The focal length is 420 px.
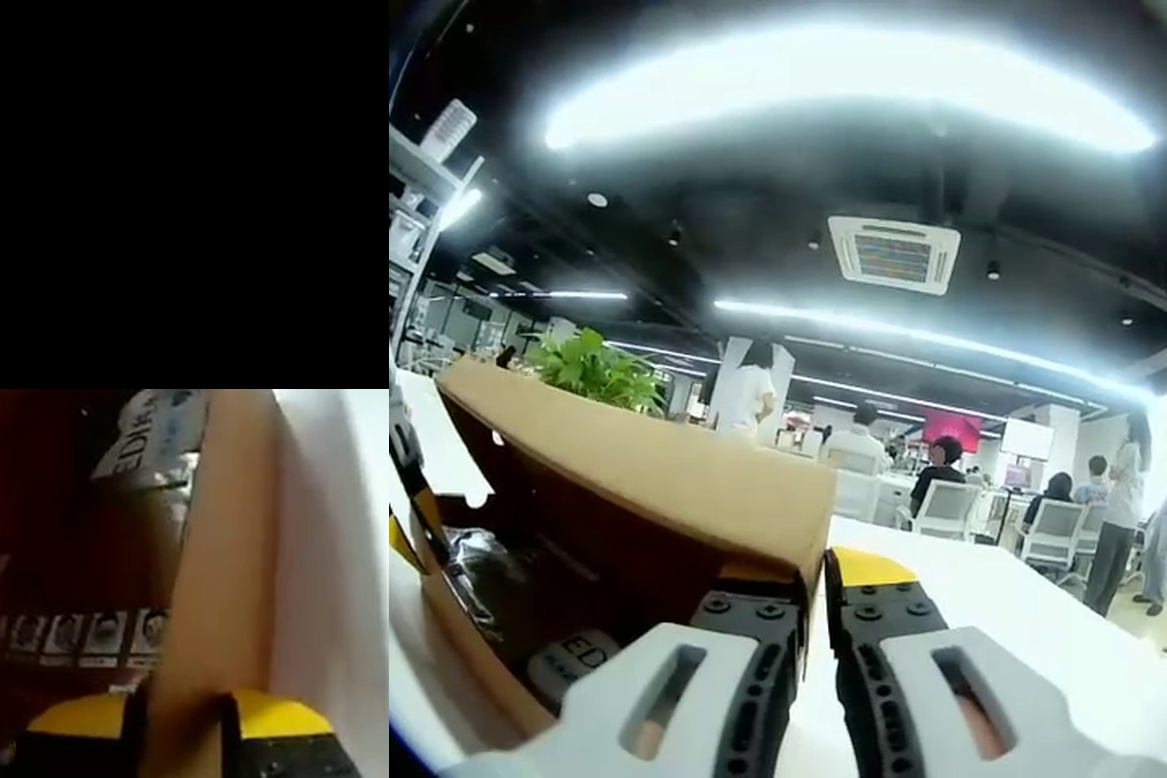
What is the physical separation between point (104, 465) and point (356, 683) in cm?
17.1

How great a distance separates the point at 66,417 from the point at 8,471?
0.236ft

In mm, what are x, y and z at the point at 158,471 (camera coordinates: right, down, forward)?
(-17, -54, 195)

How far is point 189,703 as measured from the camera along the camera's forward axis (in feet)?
0.342

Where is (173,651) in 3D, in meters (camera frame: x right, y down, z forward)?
(-0.005, 0.016, 0.100)

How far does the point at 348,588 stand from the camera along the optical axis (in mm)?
186

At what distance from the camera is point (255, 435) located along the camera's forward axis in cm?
20.2

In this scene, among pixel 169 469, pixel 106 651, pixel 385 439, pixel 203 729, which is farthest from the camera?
pixel 385 439

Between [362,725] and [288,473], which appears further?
[288,473]

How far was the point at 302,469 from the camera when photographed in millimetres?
242

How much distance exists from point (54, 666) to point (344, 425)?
0.219 metres

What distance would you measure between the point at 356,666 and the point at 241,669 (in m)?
0.057

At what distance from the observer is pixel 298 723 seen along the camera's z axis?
0.320 ft

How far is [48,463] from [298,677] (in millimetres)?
189

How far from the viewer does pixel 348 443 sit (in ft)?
0.766

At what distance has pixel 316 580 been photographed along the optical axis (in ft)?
0.648

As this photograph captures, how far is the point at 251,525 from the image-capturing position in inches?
6.82

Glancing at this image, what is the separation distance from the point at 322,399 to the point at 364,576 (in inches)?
6.00

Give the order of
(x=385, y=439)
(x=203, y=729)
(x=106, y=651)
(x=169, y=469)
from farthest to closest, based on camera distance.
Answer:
(x=385, y=439) > (x=169, y=469) > (x=106, y=651) > (x=203, y=729)

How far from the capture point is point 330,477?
8.96 inches

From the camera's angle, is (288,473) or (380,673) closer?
(380,673)

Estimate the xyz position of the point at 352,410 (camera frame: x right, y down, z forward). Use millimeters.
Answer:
(108, -112, 248)

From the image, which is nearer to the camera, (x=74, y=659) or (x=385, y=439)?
(x=74, y=659)
